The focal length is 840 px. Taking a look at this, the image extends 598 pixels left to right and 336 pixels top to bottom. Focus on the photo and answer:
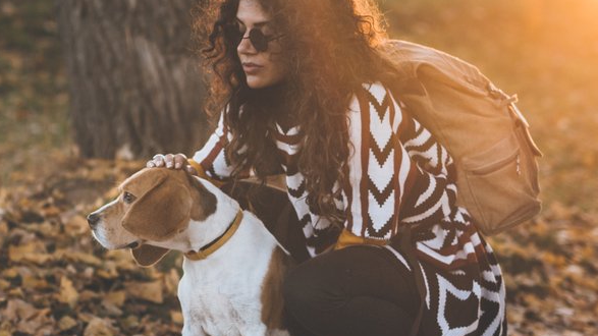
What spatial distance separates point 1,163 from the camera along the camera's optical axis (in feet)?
22.3

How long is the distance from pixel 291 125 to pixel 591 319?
3430 millimetres

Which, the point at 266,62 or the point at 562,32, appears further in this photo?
the point at 562,32

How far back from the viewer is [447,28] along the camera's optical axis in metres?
14.6

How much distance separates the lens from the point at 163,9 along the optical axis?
18.0 ft

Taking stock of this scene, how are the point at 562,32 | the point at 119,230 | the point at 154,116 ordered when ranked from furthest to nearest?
the point at 562,32
the point at 154,116
the point at 119,230

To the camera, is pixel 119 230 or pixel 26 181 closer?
pixel 119 230

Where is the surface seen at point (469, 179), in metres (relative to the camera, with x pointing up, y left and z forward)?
(-0.05, -0.72, 3.59)

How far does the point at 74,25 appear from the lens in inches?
221

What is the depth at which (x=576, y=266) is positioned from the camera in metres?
6.68

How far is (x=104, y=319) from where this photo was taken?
4.69 meters

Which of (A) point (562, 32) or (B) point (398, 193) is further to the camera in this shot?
(A) point (562, 32)

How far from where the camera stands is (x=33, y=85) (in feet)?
31.7

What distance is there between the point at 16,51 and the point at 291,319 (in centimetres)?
798

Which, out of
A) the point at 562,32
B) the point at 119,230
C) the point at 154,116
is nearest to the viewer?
the point at 119,230

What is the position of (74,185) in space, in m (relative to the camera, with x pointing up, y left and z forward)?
(-0.12, 1.52, 5.69)

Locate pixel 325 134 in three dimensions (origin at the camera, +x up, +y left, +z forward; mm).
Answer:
(127, -101, 3245)

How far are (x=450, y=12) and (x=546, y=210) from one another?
820cm

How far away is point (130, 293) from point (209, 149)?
172 cm

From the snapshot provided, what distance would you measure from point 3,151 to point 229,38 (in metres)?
4.38

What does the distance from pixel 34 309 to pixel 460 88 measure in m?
2.63

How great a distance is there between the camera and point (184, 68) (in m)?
5.60

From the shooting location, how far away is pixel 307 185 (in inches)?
131
